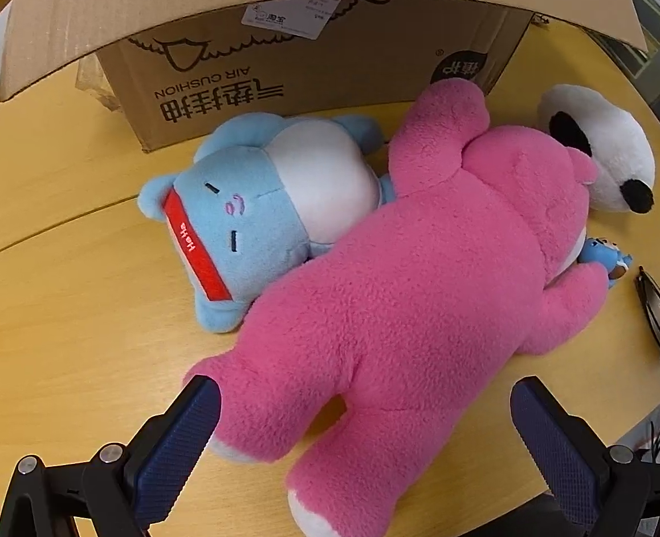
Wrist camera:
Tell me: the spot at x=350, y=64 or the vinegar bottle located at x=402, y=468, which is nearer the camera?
This photo doesn't show any vinegar bottle.
Estimate the camera's range to the open cardboard box located at x=314, y=54. Measure in cm.
The depth is 28.1 cm.
What's the range from the camera to the big pink plush bear located at x=417, y=282, in cm?
Close to 19.6 cm.
Is there a blue plush in this image?
Yes
